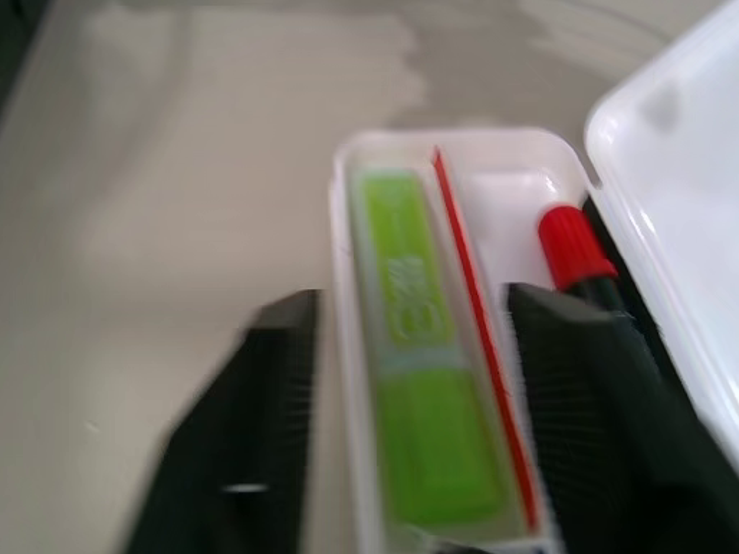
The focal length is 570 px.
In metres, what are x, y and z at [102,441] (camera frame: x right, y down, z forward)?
(-0.069, 0.043, 0.148)

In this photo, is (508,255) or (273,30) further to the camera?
(273,30)

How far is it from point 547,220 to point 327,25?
14.8 centimetres

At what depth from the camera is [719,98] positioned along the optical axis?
0.552 ft

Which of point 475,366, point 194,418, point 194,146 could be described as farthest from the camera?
point 194,146

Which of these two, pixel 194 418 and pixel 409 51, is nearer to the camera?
pixel 194 418

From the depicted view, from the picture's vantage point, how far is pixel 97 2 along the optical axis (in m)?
0.26

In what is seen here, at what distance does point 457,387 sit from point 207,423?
92mm

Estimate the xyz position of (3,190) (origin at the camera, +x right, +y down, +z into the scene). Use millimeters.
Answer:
(-127, -30, 193)

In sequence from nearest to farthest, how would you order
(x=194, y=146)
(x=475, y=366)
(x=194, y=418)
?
(x=194, y=418) → (x=475, y=366) → (x=194, y=146)

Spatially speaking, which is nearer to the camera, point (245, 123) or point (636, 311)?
point (636, 311)

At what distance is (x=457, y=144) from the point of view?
8.22 inches

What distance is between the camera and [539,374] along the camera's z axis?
0.09 meters

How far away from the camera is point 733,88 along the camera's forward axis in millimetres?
165

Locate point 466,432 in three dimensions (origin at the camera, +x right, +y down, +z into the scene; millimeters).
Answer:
(24, 38, 141)

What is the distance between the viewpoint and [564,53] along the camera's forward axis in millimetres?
262

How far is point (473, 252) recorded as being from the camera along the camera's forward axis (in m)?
0.18

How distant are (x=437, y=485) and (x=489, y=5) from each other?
24.5 centimetres

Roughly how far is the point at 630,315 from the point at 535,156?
0.246 ft

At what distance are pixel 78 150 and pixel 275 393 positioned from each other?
178mm

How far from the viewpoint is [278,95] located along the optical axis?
233 mm

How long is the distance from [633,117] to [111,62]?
0.684 ft

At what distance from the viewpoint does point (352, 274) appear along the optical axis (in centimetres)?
17.5
